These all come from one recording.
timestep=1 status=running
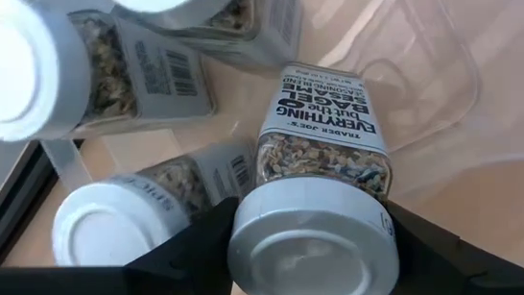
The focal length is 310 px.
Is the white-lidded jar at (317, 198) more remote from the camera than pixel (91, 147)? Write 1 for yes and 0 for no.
0
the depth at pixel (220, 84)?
7.5in
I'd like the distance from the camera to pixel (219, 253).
3.0in
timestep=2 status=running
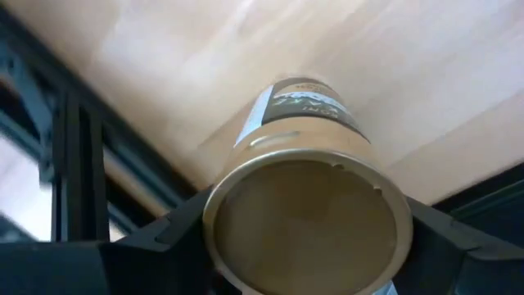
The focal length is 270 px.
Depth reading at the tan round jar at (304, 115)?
3.3in
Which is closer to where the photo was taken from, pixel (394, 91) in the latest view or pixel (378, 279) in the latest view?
pixel (378, 279) in the latest view
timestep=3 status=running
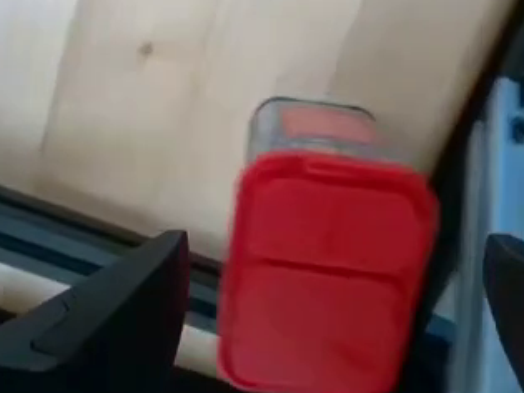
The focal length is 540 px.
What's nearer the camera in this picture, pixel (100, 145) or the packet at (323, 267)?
the packet at (323, 267)
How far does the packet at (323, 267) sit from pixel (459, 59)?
4.2in
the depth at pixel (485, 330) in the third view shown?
6.3in
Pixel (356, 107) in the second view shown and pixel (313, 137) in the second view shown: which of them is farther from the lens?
pixel (356, 107) in the second view shown
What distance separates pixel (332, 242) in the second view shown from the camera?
2.9in
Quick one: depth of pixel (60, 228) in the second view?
5.2in
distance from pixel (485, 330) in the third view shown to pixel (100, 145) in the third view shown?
6.0in
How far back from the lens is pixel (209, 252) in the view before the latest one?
3.2in
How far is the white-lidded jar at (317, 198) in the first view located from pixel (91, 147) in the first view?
7.9in
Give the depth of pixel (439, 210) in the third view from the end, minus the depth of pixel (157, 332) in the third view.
3.2in
